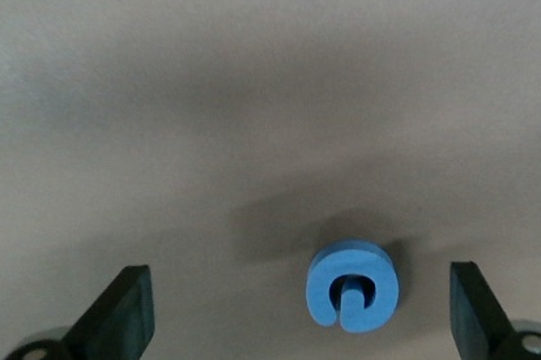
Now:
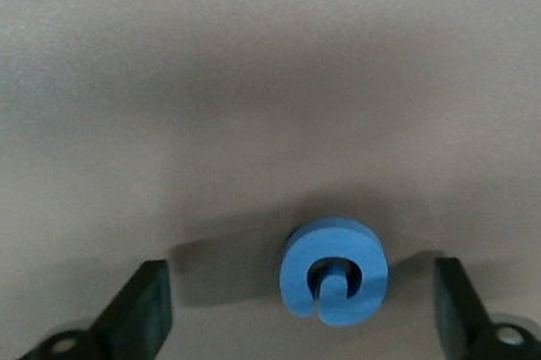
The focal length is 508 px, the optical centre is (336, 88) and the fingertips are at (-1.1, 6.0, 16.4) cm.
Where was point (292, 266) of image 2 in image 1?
[316, 283]
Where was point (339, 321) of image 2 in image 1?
[358, 329]
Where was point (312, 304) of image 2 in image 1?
[335, 315]
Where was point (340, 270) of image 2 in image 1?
[357, 285]
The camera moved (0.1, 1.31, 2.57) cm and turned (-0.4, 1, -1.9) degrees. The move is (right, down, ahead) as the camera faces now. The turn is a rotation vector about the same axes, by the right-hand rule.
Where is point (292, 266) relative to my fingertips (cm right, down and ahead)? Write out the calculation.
Match in image 1: (316, 283)
Lens distortion: small, but the parallax is too slight for a reliable depth
Depth ≈ 14.0 cm
Right of the camera = (x − centre x) × depth ÷ focal length = (292 − 336) × 14.0 ÷ 508 = -1.2 cm
Down from the camera = (y − centre y) × depth ÷ focal length = (266 − 88) × 14.0 ÷ 508 = 4.9 cm
From the fingertips = (right, down, depth) − fingertips = (-1.2, 4.9, 14.0) − (-1.1, 6.0, 16.4) = (-0.1, -1.1, -2.4) cm
Would closing now pinch that exact spot? maybe
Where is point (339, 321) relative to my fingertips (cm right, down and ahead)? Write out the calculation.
Match in image 1: (358, 329)
Lens distortion: small
With the camera's turn undone = (358, 329) rotated by (0.4, -1, 1.9) degrees = (341, 325)
Shift in y = 325 − 321 = 4 px, too small to triangulate
Depth ≈ 14.4 cm
Right of the camera = (x − centre x) × depth ÷ focal length = (339 − 336) × 14.4 ÷ 508 = 0.1 cm
Down from the camera = (y − centre y) × depth ÷ focal length = (321 − 88) × 14.4 ÷ 508 = 6.6 cm
From the fingertips = (right, down, depth) − fingertips = (0.1, 6.6, 14.4) − (-1.1, 6.0, 16.4) = (1.2, 0.6, -2.0) cm
Would closing now pinch that exact spot? yes
